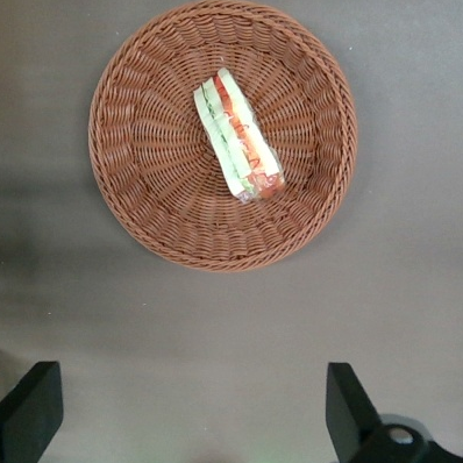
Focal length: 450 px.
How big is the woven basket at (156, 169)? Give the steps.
True span ≈ 28.9 cm
Edge pixels: (223, 0), (223, 270)
Span in pixels = 270 − 0 = 270 px
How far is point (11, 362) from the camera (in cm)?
65.0
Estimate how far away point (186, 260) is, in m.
0.53
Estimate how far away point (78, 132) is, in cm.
55.2
